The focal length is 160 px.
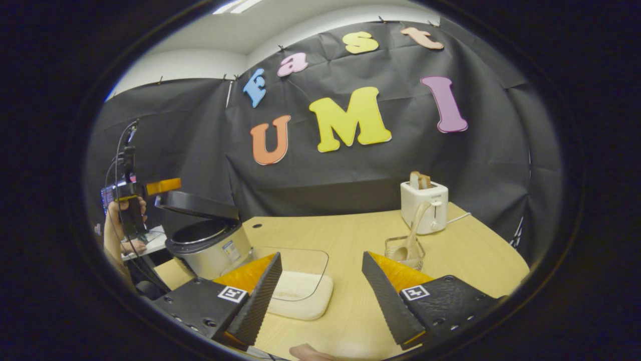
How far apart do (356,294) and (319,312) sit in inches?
3.75

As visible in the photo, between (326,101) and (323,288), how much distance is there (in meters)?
0.847

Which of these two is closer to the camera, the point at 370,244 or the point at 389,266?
the point at 389,266

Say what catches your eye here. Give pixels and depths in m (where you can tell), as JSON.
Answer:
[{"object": "white container", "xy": [300, 296], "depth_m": 0.271}, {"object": "chopstick holder", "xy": [404, 252]}, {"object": "toaster", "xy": [413, 202], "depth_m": 0.464}, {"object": "rice cooker", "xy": [208, 243], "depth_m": 0.314}]

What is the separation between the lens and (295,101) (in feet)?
2.494

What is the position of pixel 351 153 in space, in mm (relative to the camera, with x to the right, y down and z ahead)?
(152, -221, 725)

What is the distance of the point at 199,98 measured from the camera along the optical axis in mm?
755

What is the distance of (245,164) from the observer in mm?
1001

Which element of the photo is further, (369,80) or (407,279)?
(369,80)

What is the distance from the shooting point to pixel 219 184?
3.351ft

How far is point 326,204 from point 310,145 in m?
0.352

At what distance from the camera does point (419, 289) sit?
0.209 ft

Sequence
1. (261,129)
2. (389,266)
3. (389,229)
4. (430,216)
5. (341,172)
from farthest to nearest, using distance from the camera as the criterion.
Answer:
(261,129) > (341,172) > (389,229) > (430,216) > (389,266)

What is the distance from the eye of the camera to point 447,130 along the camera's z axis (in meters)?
0.486

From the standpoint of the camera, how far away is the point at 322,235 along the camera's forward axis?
0.634m

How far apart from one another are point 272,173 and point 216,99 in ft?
2.404

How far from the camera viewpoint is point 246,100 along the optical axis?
893 millimetres

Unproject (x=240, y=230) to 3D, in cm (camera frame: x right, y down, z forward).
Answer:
(-22.2, 11.1, 42.5)
